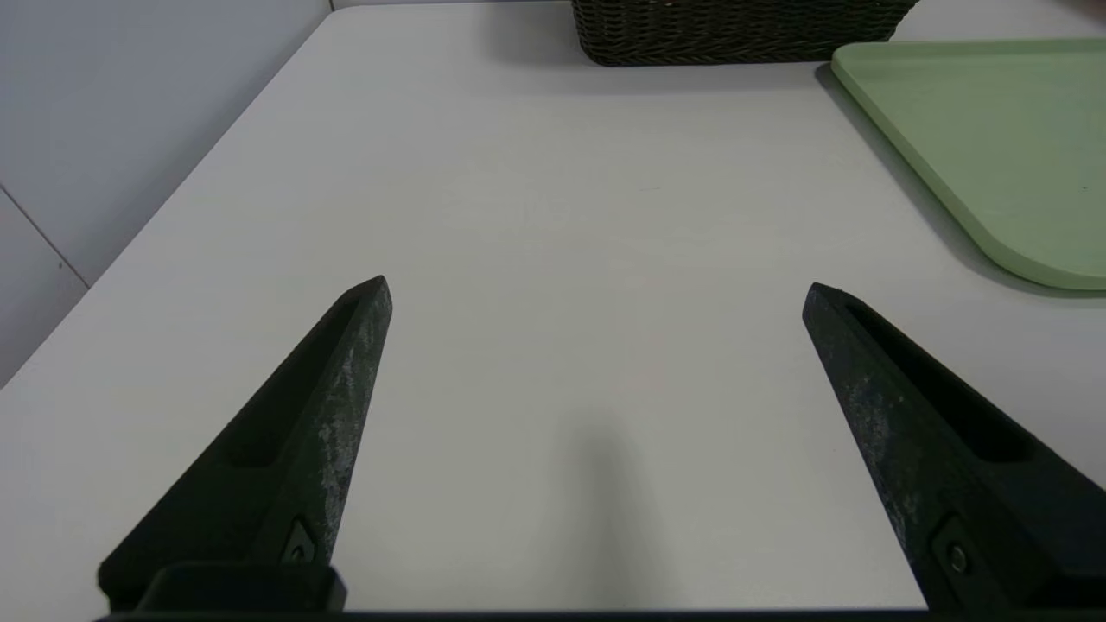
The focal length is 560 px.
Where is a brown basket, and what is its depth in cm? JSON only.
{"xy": [734, 35], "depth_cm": 41.0}
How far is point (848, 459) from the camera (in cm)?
18.8
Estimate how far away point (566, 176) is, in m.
0.318
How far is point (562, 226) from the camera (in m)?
0.284
